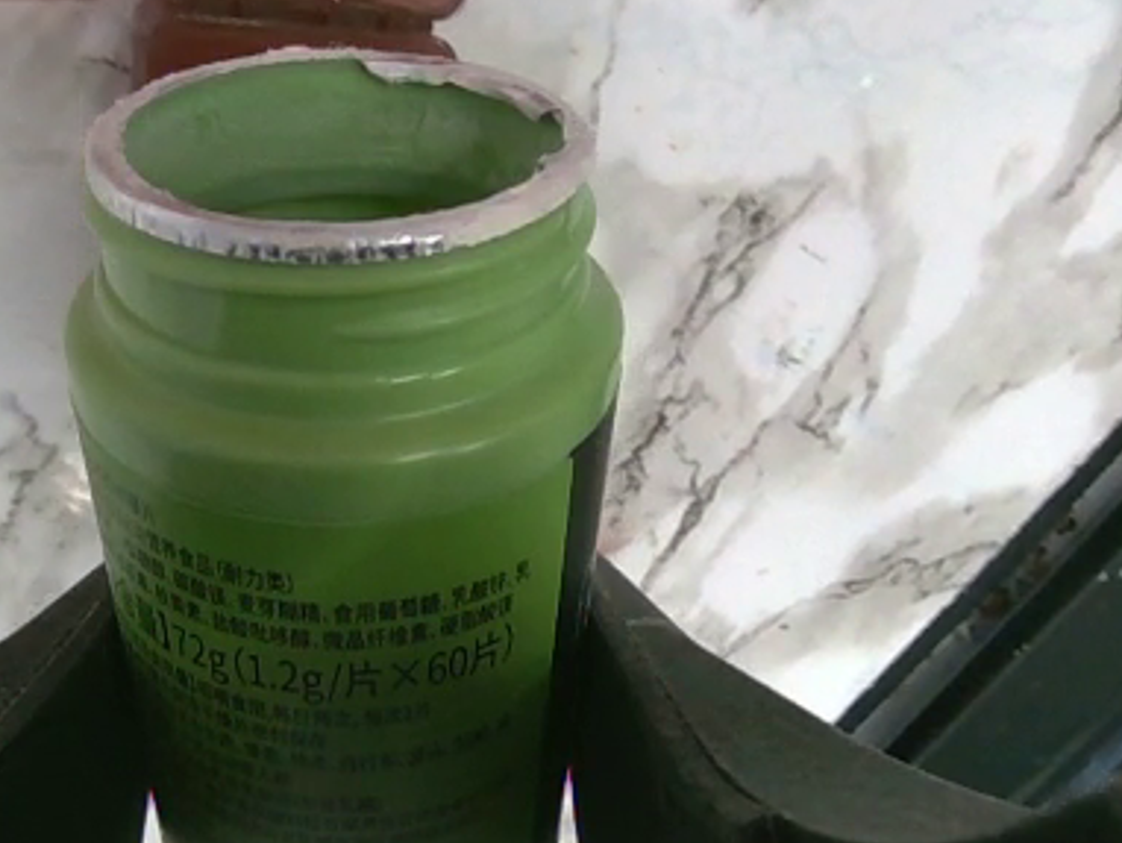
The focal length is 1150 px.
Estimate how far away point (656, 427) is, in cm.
21.0
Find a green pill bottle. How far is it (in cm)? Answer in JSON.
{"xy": [345, 327], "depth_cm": 8.2}
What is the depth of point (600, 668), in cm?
11.4
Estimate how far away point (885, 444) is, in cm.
22.9
